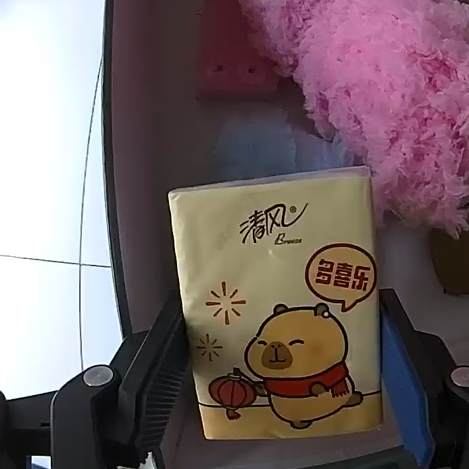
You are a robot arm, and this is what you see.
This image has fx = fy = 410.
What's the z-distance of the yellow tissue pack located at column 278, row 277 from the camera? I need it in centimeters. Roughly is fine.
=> 9
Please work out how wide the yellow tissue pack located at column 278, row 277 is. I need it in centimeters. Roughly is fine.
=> 5
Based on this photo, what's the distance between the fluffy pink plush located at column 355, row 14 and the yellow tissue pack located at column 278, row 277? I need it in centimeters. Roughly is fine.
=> 10
